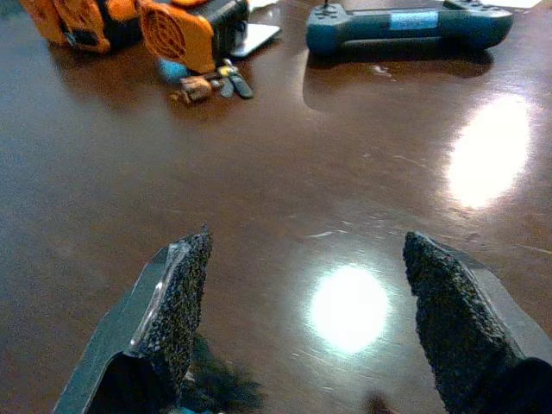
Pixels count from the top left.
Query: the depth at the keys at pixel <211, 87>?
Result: 31.8 cm
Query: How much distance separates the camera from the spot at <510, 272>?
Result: 16.0 cm
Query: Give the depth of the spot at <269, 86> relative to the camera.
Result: 31.9 cm
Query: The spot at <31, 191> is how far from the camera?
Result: 22.6 cm
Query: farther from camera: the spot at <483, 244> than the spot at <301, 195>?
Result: no
